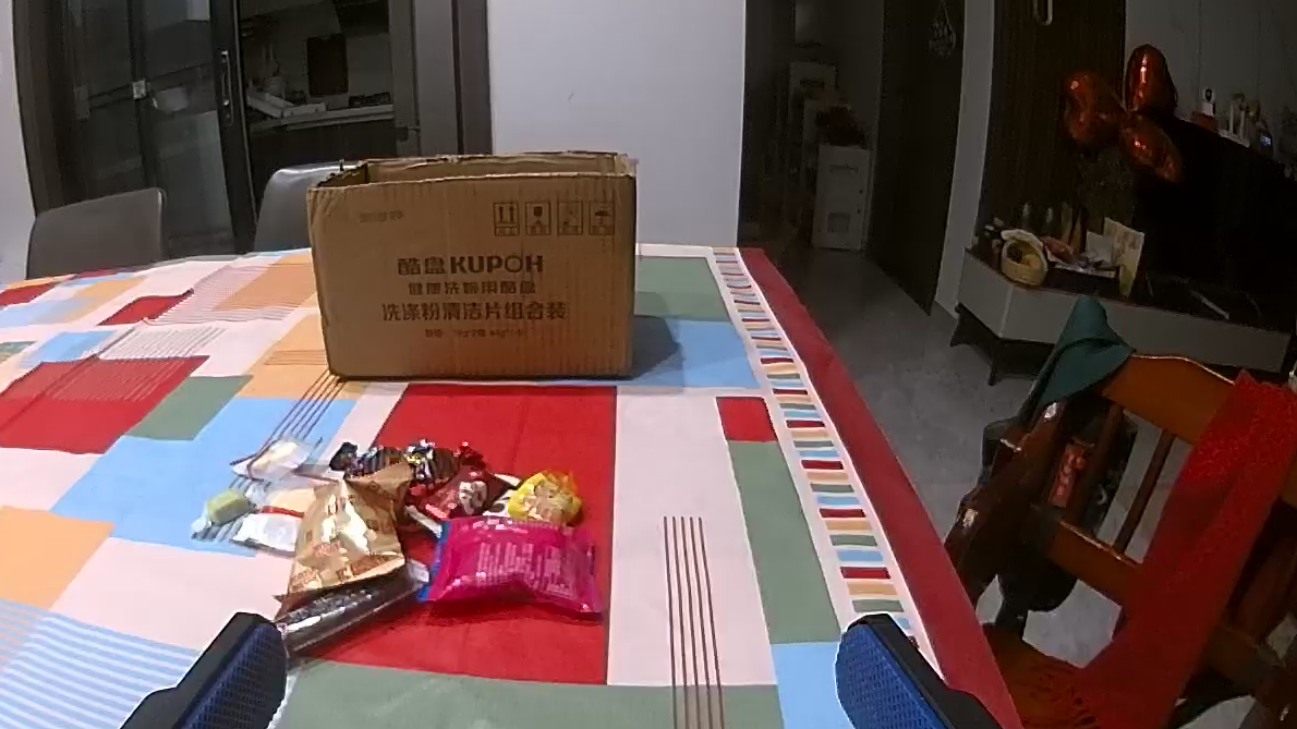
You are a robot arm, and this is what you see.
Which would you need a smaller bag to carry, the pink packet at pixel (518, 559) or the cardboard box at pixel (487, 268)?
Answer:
the pink packet
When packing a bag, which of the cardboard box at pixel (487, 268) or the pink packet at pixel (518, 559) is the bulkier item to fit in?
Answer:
the cardboard box
